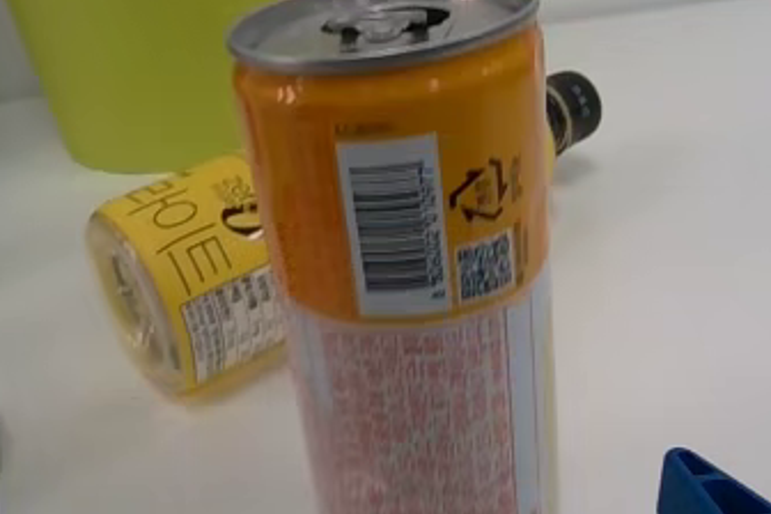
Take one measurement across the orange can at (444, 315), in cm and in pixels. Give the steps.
True span ≈ 4.7 cm
Opposite edges: (287, 329), (550, 306)
Span in the image = √((550 - 287)² + (329 - 306)²) = 264 px
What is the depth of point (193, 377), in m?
0.269
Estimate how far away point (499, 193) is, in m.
0.141
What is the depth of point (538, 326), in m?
0.160
